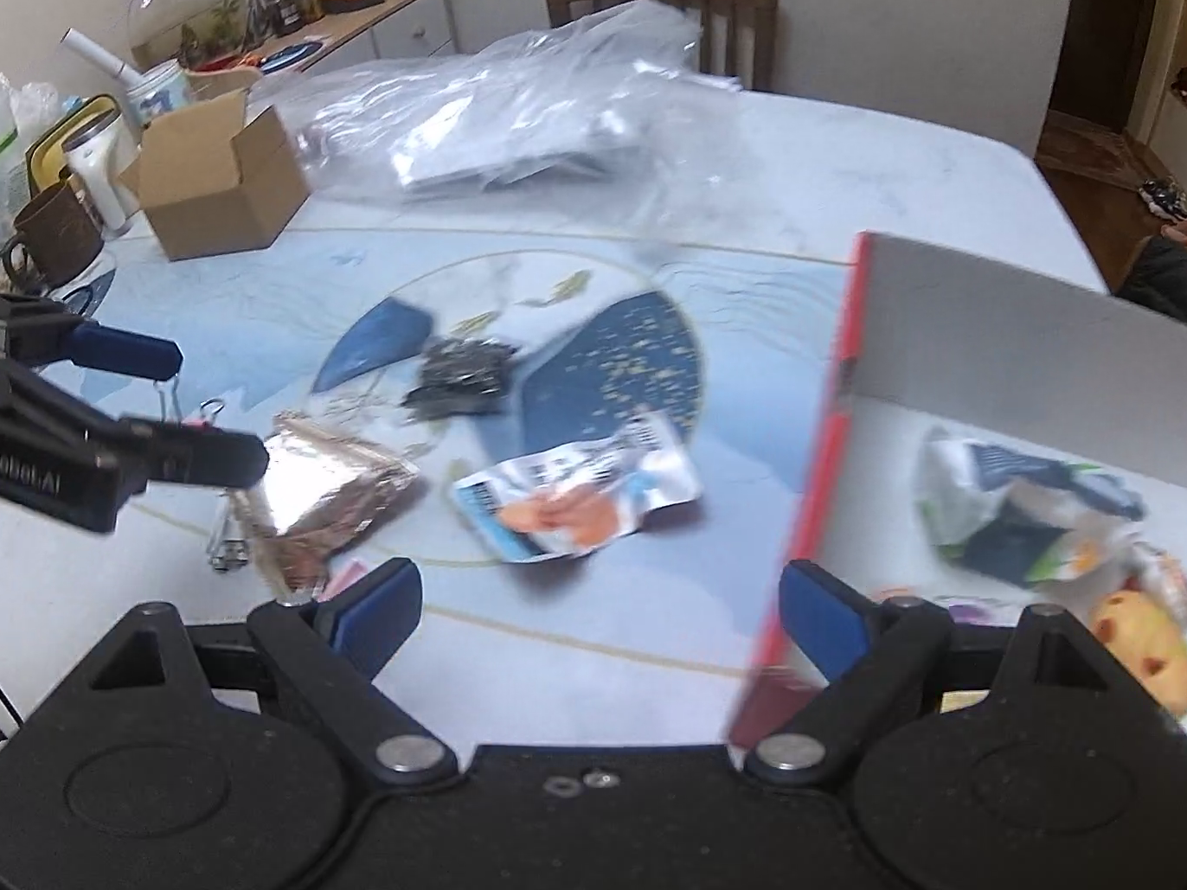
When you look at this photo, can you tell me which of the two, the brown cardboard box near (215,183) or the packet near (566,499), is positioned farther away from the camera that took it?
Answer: The brown cardboard box
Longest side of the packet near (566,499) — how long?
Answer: Around 107 millimetres
